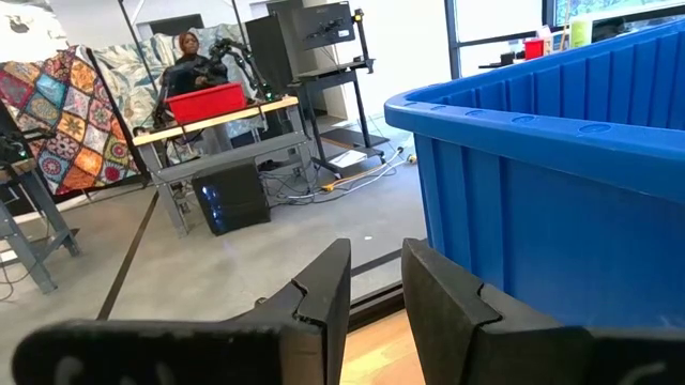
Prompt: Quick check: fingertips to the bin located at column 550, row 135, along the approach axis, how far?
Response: Approximately 2.6 cm.

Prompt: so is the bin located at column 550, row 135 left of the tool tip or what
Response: no

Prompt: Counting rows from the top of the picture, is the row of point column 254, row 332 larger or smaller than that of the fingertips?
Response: The row number is larger for point column 254, row 332.

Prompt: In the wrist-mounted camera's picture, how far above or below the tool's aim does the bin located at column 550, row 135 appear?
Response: Estimate: 3.4 cm up.

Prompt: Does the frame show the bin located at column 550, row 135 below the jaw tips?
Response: No.

